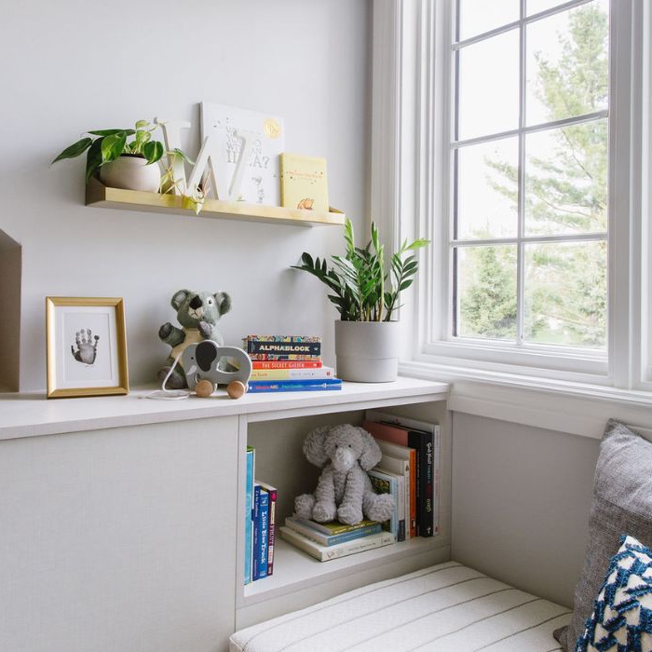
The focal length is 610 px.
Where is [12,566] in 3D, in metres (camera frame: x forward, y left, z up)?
(1.09, 0.56, -0.43)

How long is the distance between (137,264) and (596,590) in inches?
51.1

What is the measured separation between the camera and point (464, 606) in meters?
1.49

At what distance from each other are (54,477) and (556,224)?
141 centimetres

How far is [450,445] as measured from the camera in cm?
184

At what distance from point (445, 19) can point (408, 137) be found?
0.41 metres

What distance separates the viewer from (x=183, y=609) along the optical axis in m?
1.31

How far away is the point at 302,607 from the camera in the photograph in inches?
59.1

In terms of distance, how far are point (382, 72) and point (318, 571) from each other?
1583 millimetres

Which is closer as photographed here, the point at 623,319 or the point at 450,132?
the point at 623,319

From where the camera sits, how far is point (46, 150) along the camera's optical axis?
146 cm

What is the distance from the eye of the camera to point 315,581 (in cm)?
153

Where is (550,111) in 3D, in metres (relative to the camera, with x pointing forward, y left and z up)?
(1.73, -0.64, 0.61)

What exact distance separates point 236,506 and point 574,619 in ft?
2.44

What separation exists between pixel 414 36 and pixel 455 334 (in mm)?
1017

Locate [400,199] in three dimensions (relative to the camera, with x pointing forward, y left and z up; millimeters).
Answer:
(2011, -245, 418)

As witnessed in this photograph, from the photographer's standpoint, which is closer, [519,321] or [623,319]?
[623,319]

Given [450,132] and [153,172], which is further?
[450,132]

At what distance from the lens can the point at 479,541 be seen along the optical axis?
177cm

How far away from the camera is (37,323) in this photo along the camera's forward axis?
147 cm

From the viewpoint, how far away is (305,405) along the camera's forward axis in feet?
4.88
